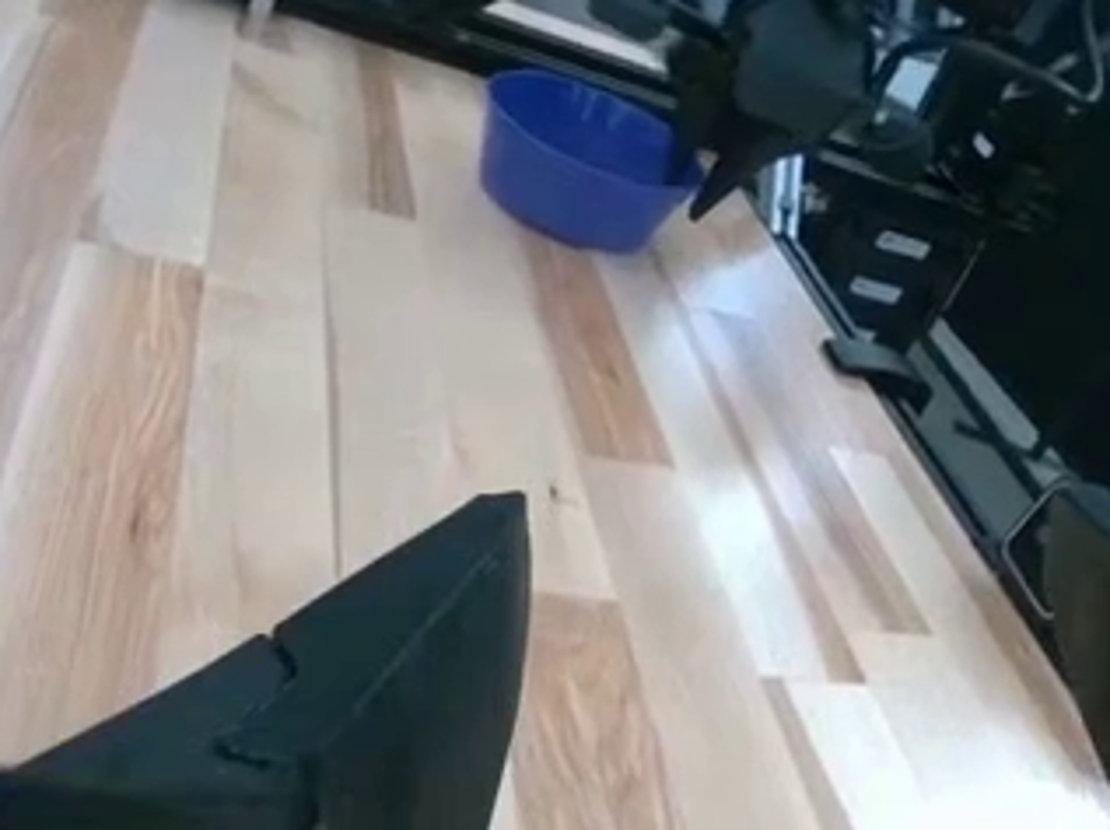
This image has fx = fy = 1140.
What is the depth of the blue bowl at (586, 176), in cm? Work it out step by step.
Actual size ≈ 10.0 cm
Edge pixels: (489, 119), (671, 210)
Size in pixels = √((671 − 489)² + (210 − 119)²) = 203 px
Distance = focal length × actual size ÷ size in pixels = 1140 × 10.0 ÷ 203 = 56.2 cm
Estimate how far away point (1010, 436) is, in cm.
275.7
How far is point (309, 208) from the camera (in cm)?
49.0
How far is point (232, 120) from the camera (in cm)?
52.4
